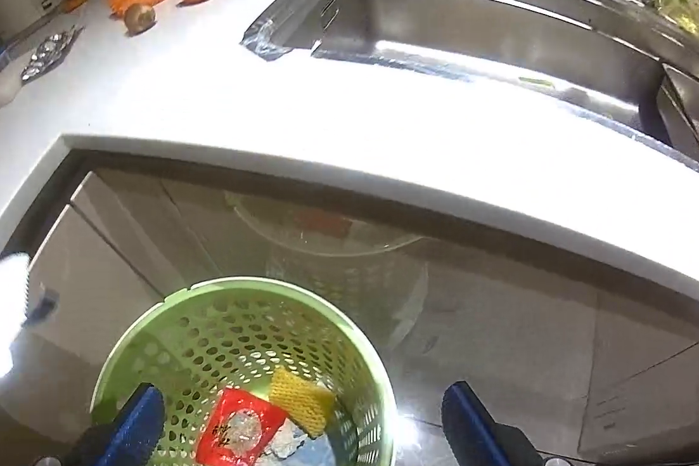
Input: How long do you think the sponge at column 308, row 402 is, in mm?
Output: Approximately 88 mm.
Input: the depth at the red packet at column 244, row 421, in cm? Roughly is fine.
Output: Approximately 50 cm.
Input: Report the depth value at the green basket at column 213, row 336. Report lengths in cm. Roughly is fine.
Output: Approximately 41 cm.
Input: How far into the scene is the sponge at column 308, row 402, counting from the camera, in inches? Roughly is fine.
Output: Approximately 20 in.
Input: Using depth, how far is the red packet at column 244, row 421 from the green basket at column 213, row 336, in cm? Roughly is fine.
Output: Approximately 16 cm.
